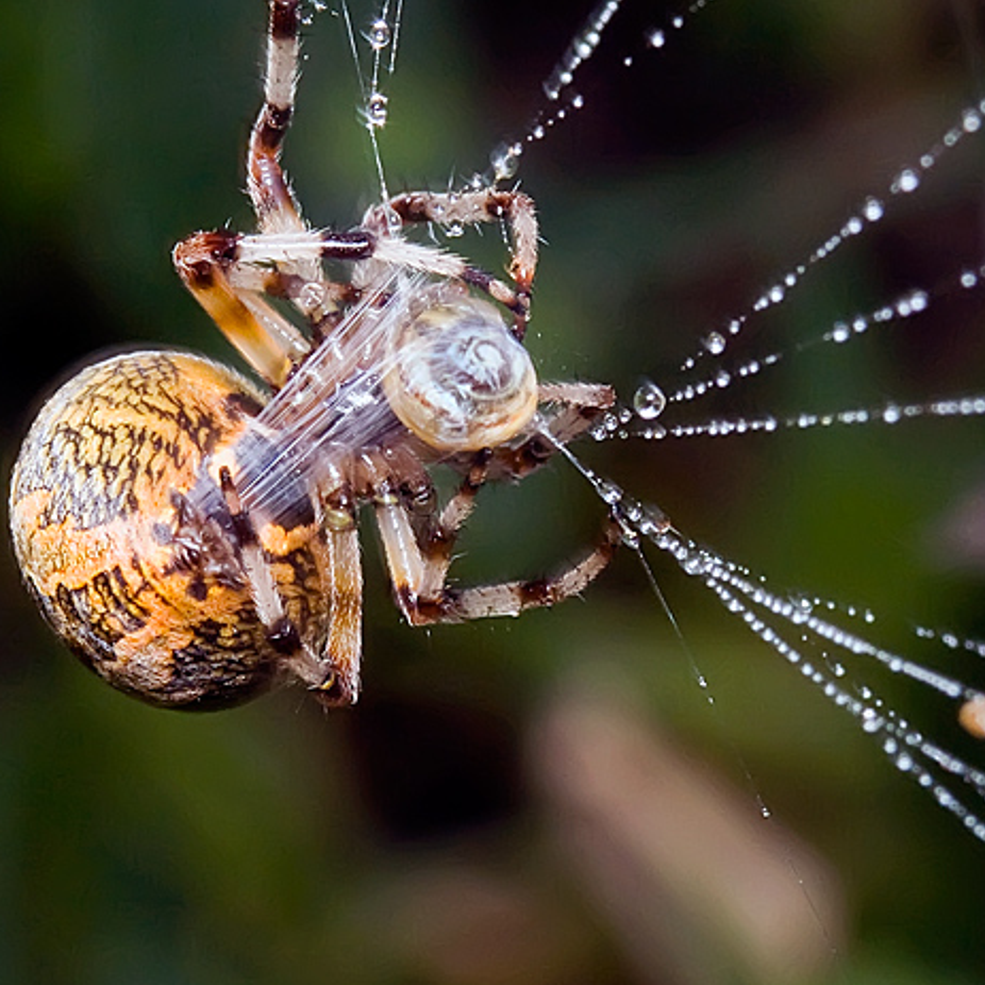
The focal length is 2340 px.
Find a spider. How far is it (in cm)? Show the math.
Location: (296, 452)
Endpoints: (111, 681), (475, 190)
Apparent span = √((475 - 111)² + (681 - 190)²) = 611 px
True span ≈ 2.2 cm
Distance = focal length × true span / apparent span = 2340 × 2.2 / 611 = 8.4 cm
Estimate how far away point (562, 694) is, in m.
0.106
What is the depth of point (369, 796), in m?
0.112
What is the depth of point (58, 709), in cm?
11.0
